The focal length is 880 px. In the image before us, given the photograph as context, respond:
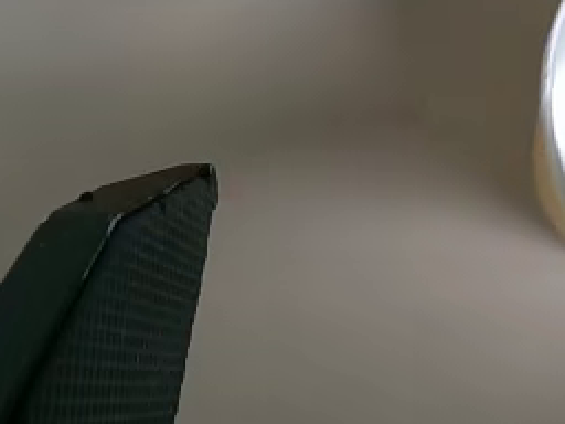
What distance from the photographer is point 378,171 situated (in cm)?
21.0

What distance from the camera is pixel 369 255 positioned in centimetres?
20.9

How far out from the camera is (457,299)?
0.678ft

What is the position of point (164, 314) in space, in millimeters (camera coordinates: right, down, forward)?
(-11, 10, 91)

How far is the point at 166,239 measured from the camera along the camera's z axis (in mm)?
91

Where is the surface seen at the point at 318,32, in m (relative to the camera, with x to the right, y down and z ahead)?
(0.009, -0.044, 0.213)

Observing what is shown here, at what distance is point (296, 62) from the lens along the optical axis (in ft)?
0.70

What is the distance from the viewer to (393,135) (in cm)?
21.0

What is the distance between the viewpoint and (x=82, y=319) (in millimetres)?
71

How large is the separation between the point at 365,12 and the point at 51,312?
0.517ft

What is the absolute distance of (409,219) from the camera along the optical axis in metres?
0.21

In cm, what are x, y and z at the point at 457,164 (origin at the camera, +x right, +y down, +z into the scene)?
(4.3, -1.1, 20.8)

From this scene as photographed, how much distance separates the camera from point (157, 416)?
0.295 feet
